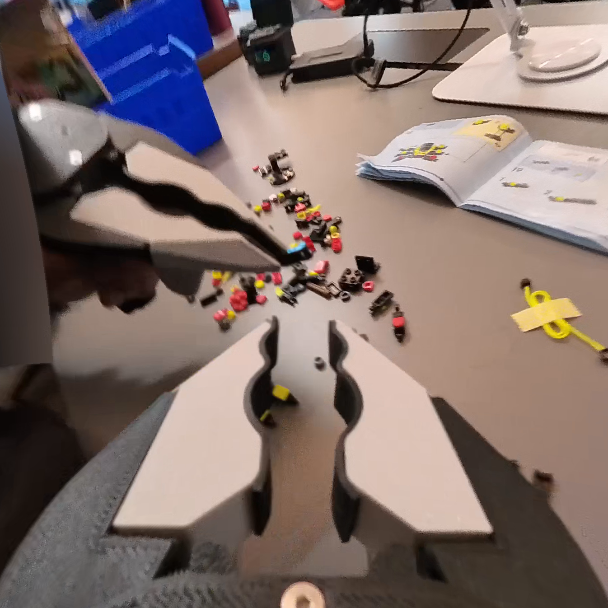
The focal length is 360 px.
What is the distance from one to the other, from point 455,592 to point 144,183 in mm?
214

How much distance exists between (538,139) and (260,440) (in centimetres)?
39.8

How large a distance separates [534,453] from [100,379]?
0.33 metres

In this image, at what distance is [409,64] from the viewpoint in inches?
22.43

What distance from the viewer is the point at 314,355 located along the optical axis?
265mm

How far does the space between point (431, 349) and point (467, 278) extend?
0.07 metres

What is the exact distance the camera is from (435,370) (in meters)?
0.23

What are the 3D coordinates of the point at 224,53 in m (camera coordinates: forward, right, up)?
(0.872, -0.172, 0.527)

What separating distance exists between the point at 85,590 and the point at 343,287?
263mm

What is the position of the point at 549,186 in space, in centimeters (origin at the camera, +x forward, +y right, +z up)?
(30.2, 19.3, 8.9)

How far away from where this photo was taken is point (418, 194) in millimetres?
357

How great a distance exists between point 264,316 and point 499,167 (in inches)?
9.69

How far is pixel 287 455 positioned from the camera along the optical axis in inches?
8.57

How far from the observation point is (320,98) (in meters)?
0.59

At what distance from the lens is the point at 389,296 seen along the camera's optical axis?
0.895 ft

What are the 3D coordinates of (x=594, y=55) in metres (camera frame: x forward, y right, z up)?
(0.398, 0.286, 0.239)

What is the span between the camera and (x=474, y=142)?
13.72 inches

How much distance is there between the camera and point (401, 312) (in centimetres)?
25.8
